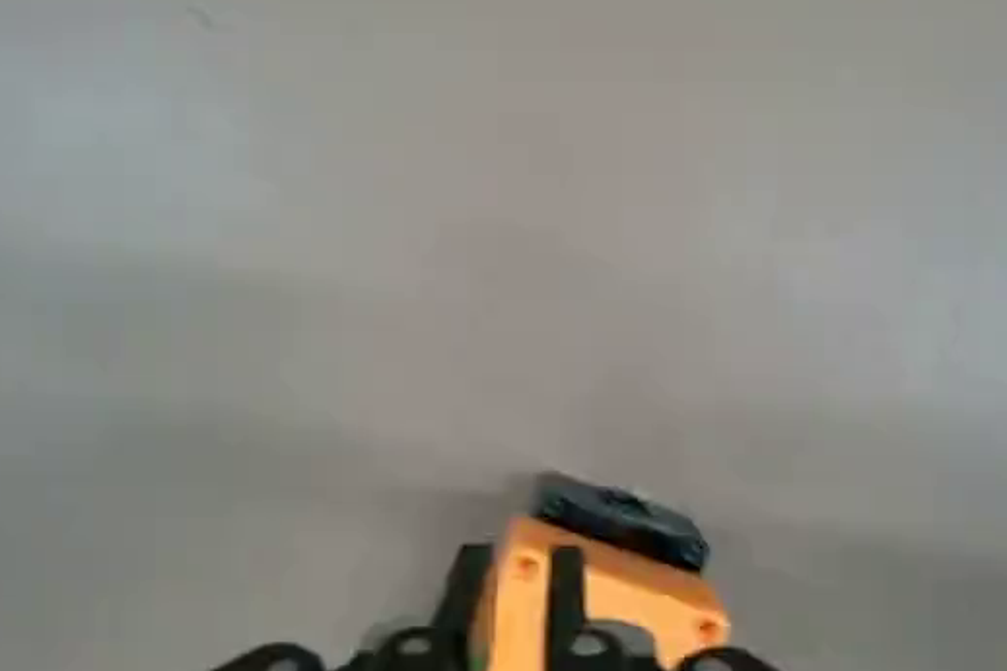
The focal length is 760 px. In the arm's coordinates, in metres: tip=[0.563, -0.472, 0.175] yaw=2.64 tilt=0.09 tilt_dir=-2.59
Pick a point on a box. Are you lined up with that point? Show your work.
Box: pixel (621, 601)
Where the gripper would land: (533, 438)
Error right in the picture ≈ 0.031 m
Error up in the picture ≈ -0.042 m
Picture right, in the arm's axes = (cos(yaw), sin(yaw)) = (cos(2.64), sin(2.64)) = (-0.877, 0.481)
Picture up, in the arm's axes = (-sin(yaw), cos(yaw)) = (-0.481, -0.877)
Move = error right · picture right + error up · picture up = 0.031 · (-0.877, 0.481) + (-0.042) · (-0.481, -0.877) = (-0.007, 0.052) m
Goal = tip + move = (0.563, -0.472) + (-0.007, 0.052) = (0.556, -0.420) m
Length of the move = √((-0.007)² + 0.052²) = 0.052 m
Lined up (within 0.02 m)? 0.052 ≥ 0.02, so no
